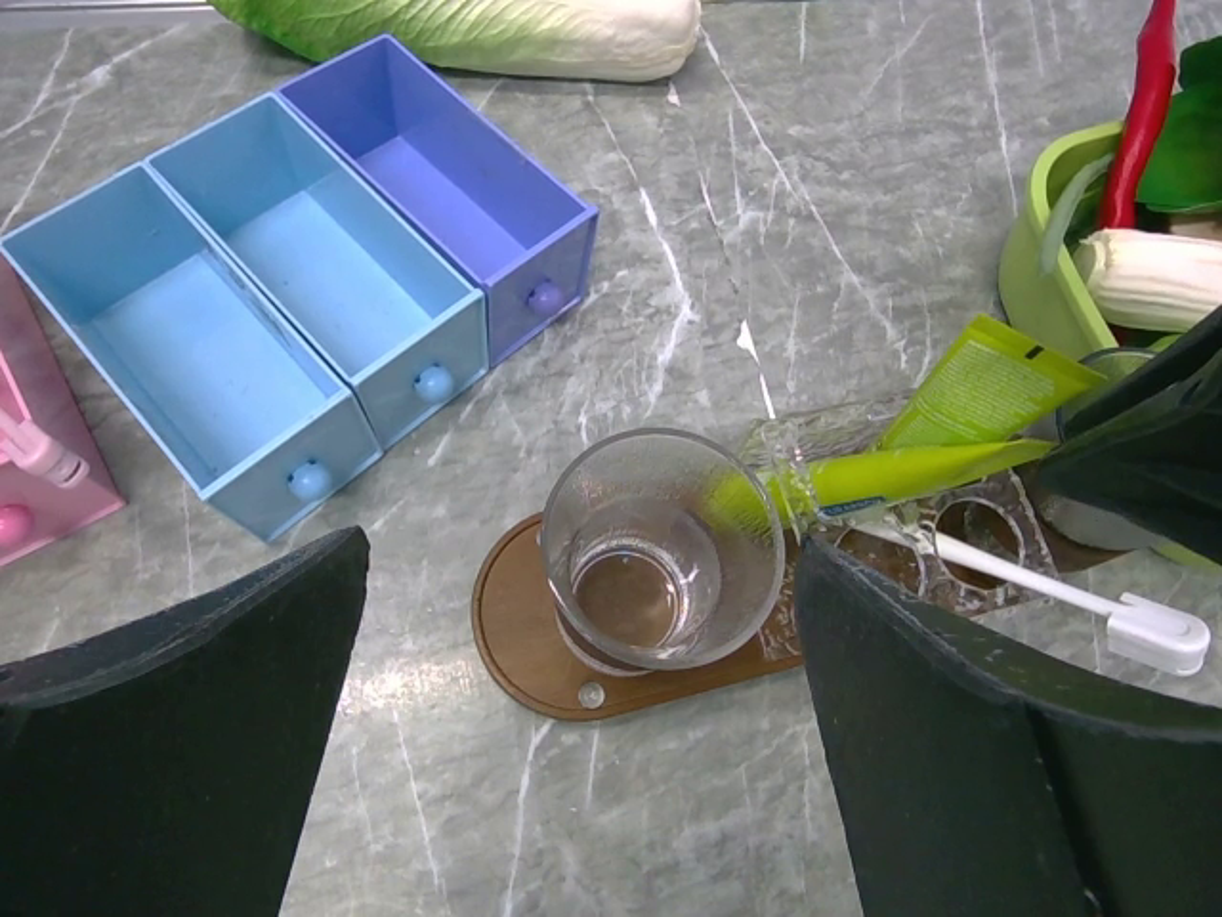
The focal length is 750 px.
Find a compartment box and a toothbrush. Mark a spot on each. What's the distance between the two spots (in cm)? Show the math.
Compartment box: pixel (455, 176), depth ~ 45.4 cm
Toothbrush: pixel (35, 453), depth ~ 27.9 cm
Offset across the image ~ 21.1 cm
Depth offset = 45.4 - 27.9 = 17.5 cm
Total distance = sqrt(offset across the image**2 + depth offset**2) = sqrt(21.1**2 + 17.5**2) = 27.4 cm
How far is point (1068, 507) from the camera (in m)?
0.30
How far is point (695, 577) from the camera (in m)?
0.31
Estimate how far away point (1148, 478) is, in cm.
21.9
